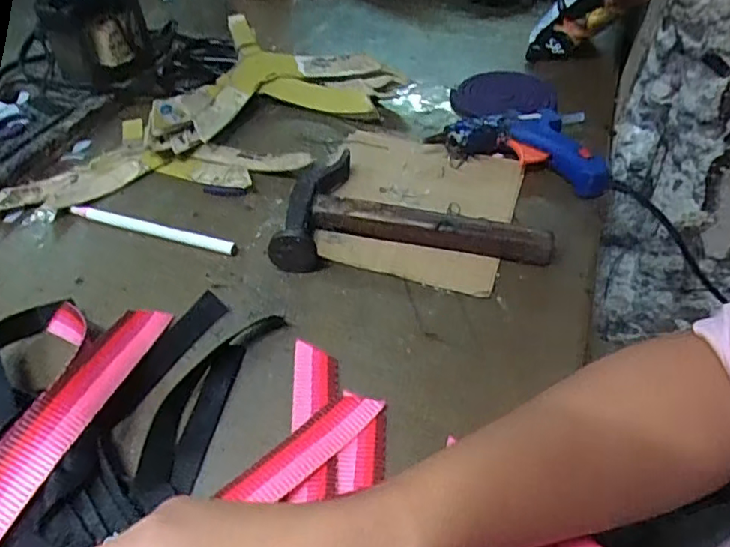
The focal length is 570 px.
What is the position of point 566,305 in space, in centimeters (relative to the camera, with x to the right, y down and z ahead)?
(13.3, 2.1, 37.5)

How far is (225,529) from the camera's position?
0.604 feet

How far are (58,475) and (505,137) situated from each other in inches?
15.75

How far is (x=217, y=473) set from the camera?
29.4 cm

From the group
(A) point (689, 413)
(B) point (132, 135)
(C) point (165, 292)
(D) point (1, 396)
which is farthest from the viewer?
(B) point (132, 135)

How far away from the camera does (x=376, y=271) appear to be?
15.58 inches

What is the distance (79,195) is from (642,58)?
464mm

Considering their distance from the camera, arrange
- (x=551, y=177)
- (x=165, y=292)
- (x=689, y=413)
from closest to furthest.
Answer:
(x=689, y=413), (x=165, y=292), (x=551, y=177)

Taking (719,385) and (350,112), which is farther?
(350,112)

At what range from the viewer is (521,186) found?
1.494 ft

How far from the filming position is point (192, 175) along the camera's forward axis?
47.8 centimetres

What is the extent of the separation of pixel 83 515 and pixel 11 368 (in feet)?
0.423

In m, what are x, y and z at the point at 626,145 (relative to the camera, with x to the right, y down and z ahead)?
(0.233, -0.114, 0.509)

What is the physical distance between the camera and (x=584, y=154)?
44.9 cm

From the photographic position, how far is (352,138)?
0.512m

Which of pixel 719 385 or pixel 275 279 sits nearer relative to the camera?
pixel 719 385

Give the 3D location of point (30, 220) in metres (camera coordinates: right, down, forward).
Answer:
(-0.257, -0.041, 0.438)

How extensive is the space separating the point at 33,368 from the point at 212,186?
19.0 cm

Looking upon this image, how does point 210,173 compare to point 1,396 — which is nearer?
point 1,396

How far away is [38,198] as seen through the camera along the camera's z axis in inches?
17.93

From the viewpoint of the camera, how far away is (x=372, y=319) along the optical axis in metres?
0.365

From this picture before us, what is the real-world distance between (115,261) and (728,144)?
17.35 inches

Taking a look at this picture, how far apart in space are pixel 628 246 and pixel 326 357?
13.00 inches
